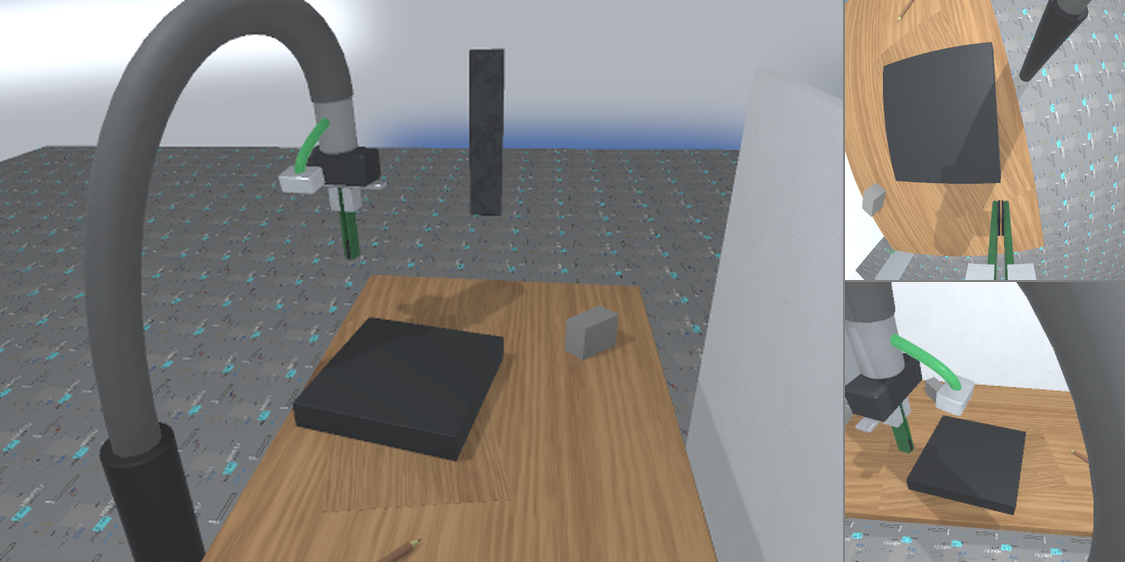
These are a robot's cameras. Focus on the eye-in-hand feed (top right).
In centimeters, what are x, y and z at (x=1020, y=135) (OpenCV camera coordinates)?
(6.7, -0.9, 29.4)

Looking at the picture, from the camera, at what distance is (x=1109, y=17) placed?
29.50 inches

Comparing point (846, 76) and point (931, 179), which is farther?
point (846, 76)

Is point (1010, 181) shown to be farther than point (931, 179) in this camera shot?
Yes

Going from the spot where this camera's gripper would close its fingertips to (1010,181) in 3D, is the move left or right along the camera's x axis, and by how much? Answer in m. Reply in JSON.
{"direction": "right", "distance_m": 0.037}

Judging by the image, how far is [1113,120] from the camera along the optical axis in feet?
3.032

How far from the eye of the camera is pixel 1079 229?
113.0 cm

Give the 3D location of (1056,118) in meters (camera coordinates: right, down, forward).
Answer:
(0.484, -0.147, 0.990)

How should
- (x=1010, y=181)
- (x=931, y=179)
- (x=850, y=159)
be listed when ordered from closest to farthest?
(x=931, y=179)
(x=1010, y=181)
(x=850, y=159)

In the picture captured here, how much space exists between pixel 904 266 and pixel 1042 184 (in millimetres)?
1506

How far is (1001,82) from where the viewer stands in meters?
0.280

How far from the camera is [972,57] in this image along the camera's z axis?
240 mm

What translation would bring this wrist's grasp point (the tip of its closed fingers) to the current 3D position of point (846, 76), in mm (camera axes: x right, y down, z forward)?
(-440, -260, 170)

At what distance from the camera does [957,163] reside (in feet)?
0.910

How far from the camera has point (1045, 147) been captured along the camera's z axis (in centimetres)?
103.6

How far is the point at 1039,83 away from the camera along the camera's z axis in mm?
962

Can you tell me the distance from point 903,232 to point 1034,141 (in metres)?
0.922

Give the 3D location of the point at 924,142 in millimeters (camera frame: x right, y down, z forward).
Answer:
(-111, 5, 278)

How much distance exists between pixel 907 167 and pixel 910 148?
44mm

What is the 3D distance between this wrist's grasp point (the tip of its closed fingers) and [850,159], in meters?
0.489

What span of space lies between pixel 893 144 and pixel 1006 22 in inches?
43.00

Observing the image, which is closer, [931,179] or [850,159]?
[931,179]

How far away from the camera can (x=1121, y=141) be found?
37.09 inches

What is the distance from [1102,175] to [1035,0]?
4.908 feet

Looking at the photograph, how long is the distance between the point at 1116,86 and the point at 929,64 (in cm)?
129.8

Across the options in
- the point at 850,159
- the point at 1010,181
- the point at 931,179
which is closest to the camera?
the point at 931,179
